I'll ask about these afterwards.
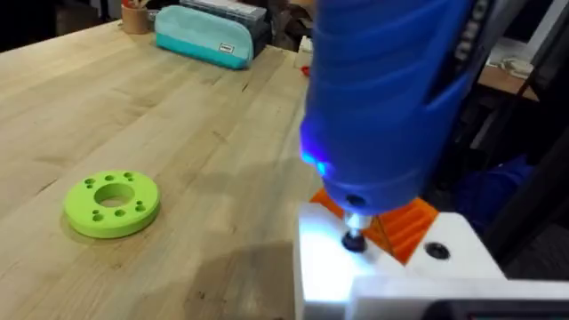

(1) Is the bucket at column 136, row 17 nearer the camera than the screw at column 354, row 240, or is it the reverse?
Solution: The screw
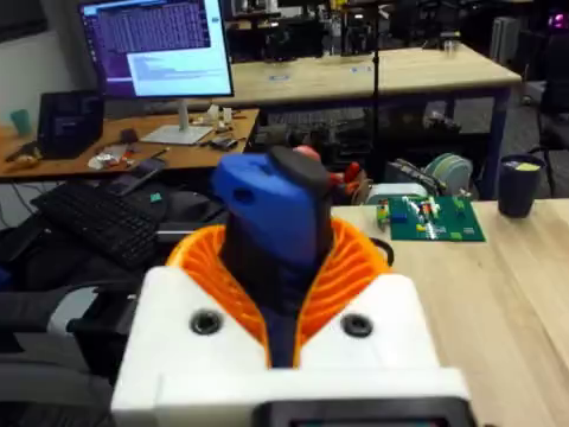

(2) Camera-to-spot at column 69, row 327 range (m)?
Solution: Approx. 0.363 m
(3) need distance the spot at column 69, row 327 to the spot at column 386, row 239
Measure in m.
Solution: Approx. 0.571 m
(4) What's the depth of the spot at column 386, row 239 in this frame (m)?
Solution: Approx. 0.796 m
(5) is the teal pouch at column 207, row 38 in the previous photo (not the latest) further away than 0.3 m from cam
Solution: Yep
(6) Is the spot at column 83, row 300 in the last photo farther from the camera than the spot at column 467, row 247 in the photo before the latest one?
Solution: Yep
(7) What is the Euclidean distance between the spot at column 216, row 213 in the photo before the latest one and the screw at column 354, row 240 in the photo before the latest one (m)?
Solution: Approx. 0.291 m
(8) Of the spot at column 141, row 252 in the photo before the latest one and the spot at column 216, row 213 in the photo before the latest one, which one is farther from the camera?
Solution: The spot at column 216, row 213 in the photo before the latest one
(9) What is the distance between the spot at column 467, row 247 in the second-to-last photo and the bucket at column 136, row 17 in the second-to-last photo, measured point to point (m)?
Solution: Approx. 0.838 m
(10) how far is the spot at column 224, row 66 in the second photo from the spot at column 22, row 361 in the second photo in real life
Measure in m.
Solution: Approx. 1.281 m
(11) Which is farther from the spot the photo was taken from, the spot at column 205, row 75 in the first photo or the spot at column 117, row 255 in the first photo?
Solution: The spot at column 205, row 75 in the first photo
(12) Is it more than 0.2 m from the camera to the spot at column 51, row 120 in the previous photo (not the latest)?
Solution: Yep
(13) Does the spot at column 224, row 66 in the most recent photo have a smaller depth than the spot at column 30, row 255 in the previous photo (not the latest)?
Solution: Nope
